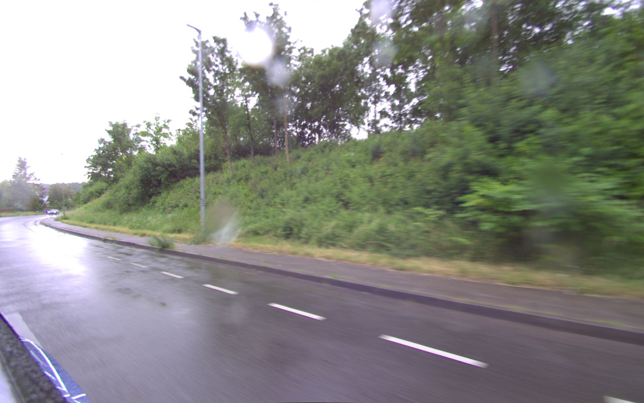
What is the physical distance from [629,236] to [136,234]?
19.2 metres

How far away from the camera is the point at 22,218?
79265 mm

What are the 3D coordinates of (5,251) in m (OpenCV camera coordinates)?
(-11.83, 1.88, 12.69)

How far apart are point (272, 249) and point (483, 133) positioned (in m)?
6.62

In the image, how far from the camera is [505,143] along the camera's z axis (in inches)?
312

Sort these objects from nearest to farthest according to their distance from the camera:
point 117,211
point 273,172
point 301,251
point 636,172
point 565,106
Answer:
1. point 636,172
2. point 565,106
3. point 301,251
4. point 273,172
5. point 117,211

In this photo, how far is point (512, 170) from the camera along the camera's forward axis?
281 inches

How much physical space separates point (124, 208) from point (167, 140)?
531 inches

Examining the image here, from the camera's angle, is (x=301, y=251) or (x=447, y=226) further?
(x=301, y=251)

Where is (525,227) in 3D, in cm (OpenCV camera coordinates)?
(416, 53, 668)

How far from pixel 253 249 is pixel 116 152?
29.6 m

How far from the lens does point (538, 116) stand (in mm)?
7557

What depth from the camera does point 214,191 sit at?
18.6 m

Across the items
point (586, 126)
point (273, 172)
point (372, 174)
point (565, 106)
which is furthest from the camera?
point (273, 172)

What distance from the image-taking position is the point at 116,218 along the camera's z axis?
26.8m

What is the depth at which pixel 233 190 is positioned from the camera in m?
17.8

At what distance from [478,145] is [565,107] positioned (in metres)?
2.37

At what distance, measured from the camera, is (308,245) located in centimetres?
1056

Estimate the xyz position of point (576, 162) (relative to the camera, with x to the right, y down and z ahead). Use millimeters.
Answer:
(5419, -776, 6988)

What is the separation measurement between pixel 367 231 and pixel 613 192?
16.8 feet

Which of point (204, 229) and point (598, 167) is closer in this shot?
point (598, 167)

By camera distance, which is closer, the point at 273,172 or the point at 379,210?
the point at 379,210

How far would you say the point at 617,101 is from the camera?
739 cm
